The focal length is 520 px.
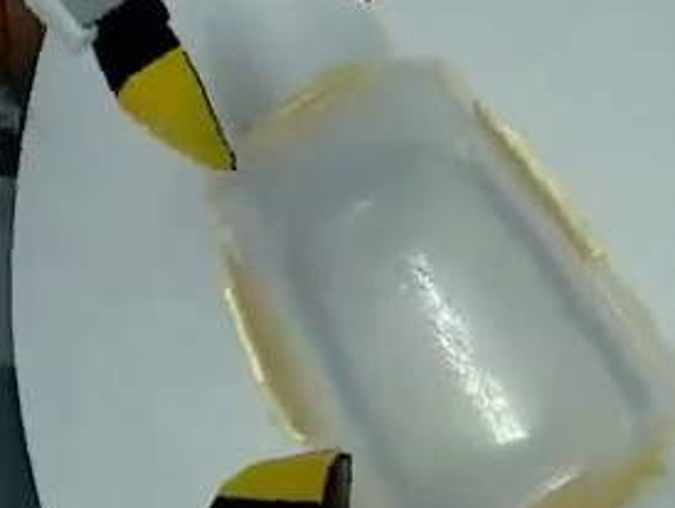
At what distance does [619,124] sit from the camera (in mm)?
228

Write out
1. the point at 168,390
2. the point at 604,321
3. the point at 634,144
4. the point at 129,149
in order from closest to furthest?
1. the point at 604,321
2. the point at 634,144
3. the point at 168,390
4. the point at 129,149

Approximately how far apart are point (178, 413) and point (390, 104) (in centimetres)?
20.4

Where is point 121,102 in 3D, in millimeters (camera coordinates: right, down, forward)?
(-75, -46, 159)

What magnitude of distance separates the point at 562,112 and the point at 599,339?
12.2 centimetres

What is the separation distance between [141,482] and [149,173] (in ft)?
0.628

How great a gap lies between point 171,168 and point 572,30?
0.879 ft

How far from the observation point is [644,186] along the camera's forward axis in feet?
0.693

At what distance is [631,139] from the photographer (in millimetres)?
223

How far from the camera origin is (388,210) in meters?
0.257

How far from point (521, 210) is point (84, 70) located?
430 mm

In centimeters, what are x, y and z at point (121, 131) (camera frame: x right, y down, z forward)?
(-17.3, -8.6, 37.2)

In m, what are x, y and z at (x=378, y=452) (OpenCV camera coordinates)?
(0.013, 0.085, 0.213)

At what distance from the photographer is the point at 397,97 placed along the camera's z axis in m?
0.285

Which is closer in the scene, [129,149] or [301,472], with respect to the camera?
[301,472]

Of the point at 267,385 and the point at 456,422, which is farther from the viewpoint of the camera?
the point at 267,385

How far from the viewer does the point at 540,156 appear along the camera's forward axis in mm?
238

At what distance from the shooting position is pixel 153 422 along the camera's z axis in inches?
10.33

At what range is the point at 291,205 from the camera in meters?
0.280

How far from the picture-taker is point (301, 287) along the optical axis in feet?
0.849

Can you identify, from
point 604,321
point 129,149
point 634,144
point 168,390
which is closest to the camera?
point 604,321

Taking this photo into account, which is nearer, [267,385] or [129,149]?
[267,385]

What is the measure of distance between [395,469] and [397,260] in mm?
96
